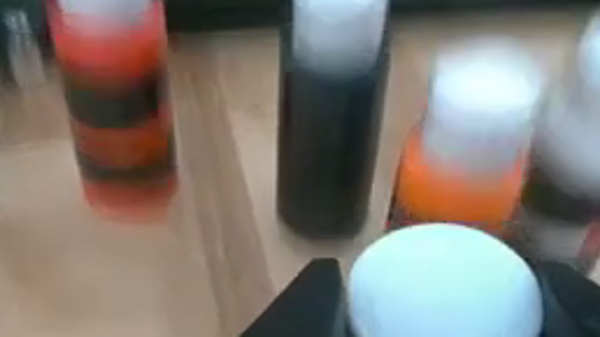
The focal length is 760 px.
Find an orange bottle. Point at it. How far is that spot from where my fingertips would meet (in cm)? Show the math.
Where the fingertips would meet: pixel (465, 294), depth ≈ 11.0 cm
Orange bottle: pixel (108, 31), depth ≈ 21.5 cm
Forward = object depth − fingertip depth = 21.5 − 11.0 = 10.5 cm
Right of the fingertips ≈ -9.2 cm
Down from the fingertips ≈ -5.7 cm
Distance = √(forward² + right² + down²) = √(10.5² + (-9.2)² + (-5.7)²) = 15.1 cm
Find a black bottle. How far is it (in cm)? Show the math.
Position in the image: (336, 54)
Edge pixels: (279, 84), (381, 90)
Size in the image = √((381 − 279)² + (90 − 84)²) = 102 px
Actual size ≈ 3.1 cm
Depth = focal length × actual size / size in the image = 760 × 3.1 / 102 = 23.1 cm
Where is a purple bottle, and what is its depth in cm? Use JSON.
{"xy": [445, 291], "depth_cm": 10.0}
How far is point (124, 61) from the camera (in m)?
0.222
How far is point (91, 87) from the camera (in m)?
0.225
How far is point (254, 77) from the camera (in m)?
0.330
